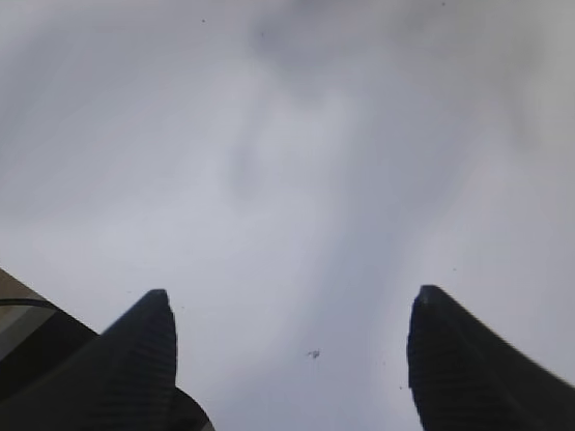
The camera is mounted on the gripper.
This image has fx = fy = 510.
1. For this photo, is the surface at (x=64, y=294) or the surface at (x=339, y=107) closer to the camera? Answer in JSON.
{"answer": "surface at (x=339, y=107)"}
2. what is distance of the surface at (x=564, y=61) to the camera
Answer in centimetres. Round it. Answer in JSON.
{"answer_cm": 29}
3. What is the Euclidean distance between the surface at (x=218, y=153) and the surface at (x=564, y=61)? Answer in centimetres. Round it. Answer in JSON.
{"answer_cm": 21}
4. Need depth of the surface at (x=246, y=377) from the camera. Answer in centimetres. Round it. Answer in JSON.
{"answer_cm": 34}
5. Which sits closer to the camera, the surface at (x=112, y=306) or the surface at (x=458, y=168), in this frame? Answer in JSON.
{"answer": "surface at (x=458, y=168)"}
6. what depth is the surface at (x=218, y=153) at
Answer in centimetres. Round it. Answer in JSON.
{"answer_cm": 33}
